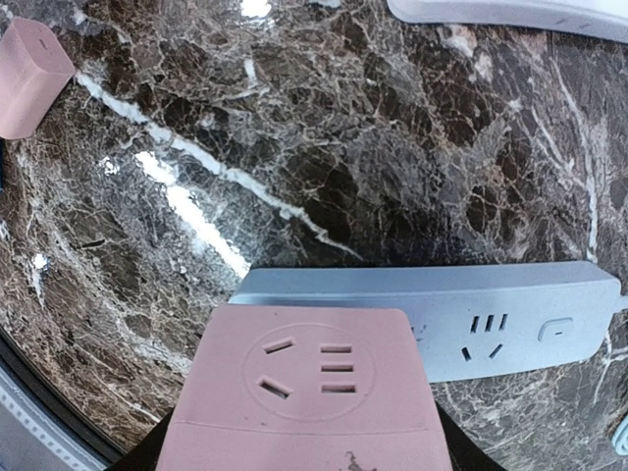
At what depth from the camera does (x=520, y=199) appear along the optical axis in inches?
4.86

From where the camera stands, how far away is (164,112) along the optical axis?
0.12 m

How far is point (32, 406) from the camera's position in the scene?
20.7 centimetres

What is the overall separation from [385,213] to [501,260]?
60 millimetres

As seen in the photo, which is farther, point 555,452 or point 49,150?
point 555,452

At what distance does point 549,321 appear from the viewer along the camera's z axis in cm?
11.0

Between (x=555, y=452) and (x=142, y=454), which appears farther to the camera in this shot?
(x=555, y=452)

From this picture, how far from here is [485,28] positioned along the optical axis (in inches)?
4.04

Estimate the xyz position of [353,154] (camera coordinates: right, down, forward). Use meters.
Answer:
(0.019, -0.031, 0.125)

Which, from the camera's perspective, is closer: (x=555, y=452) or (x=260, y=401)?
(x=260, y=401)

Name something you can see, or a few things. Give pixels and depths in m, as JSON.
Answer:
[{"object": "pink plug", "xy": [314, 392], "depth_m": 0.069}]

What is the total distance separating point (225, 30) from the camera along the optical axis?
0.367 ft

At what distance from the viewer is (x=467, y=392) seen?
0.520ft

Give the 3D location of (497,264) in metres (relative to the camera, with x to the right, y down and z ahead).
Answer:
(0.083, 0.012, 0.128)

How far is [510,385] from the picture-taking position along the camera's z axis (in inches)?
6.13

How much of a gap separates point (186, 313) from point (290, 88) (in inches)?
4.43

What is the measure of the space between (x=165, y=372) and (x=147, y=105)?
14.0 cm

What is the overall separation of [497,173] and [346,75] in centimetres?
7.2
